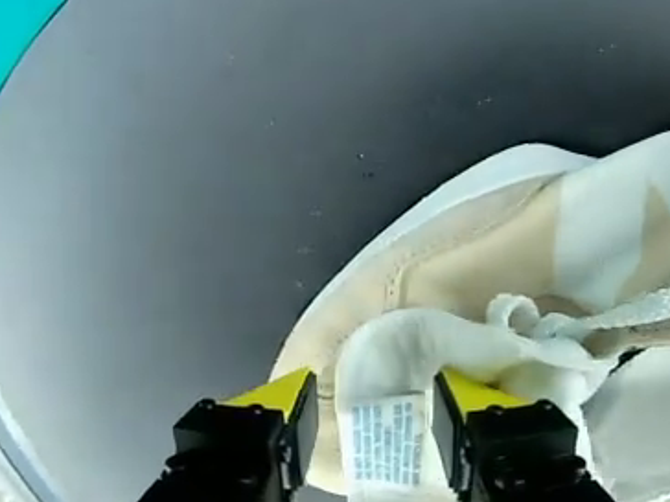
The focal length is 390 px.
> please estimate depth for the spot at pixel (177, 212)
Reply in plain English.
Roughly 17.7 centimetres.
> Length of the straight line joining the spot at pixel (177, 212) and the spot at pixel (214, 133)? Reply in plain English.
Around 4.4 centimetres.
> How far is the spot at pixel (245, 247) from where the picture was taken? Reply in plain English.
The spot at pixel (245, 247) sits about 17.1 centimetres away.
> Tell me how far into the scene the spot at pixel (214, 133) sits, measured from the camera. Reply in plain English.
Roughly 15.9 centimetres from the viewpoint.
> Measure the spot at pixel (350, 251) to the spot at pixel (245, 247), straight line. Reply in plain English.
Close to 4.8 centimetres.
